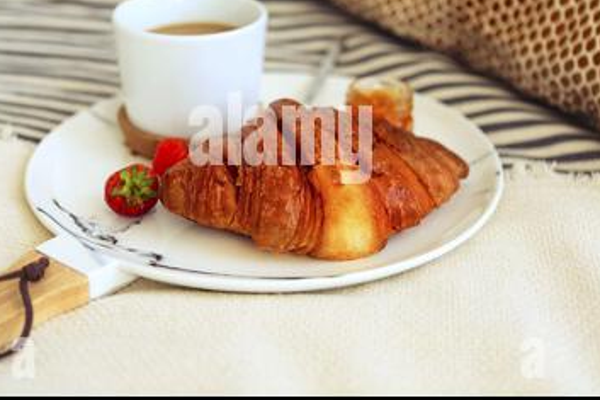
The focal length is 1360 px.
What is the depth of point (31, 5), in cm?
97.6
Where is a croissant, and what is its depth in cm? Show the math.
Pixel: (316, 194)
Edge pixels: (164, 201), (466, 174)
Span in the image = √((466 - 164)² + (201 - 174)²) = 303 px
Real span ≈ 15.0 cm
Distance = focal length · real span / span in the image = 1360 · 15.0 / 303 = 67.3 cm
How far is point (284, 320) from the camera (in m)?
0.633
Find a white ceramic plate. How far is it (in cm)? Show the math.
Pixel: (233, 254)
Edge pixels: (29, 203), (495, 206)
Span in the image = √((495 - 29)² + (206 - 203)²) = 466 px
Real span ≈ 24.1 cm
Distance = focal length · real span / span in the image = 1360 · 24.1 / 466 = 70.3 cm
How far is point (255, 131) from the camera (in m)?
0.685
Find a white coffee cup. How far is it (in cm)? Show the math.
Pixel: (187, 57)
Edge pixels: (121, 91), (266, 14)
Span in the image = √((266 - 121)² + (91 - 14)²) = 164 px
Real span ≈ 9.3 cm
Distance = focal length · real span / span in the image = 1360 · 9.3 / 164 = 77.1 cm
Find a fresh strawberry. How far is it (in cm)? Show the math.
Pixel: (131, 189)
Edge pixels: (107, 205), (155, 176)
Span in the image = √((155 - 107)² + (205 - 176)²) = 56 px
Real span ≈ 2.9 cm
Distance = focal length · real span / span in the image = 1360 · 2.9 / 56 = 70.4 cm
